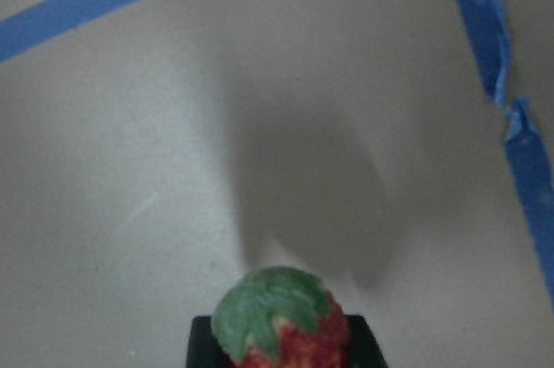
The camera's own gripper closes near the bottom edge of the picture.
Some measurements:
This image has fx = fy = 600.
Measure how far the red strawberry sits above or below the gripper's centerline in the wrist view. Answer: Up: 2.2 centimeters.
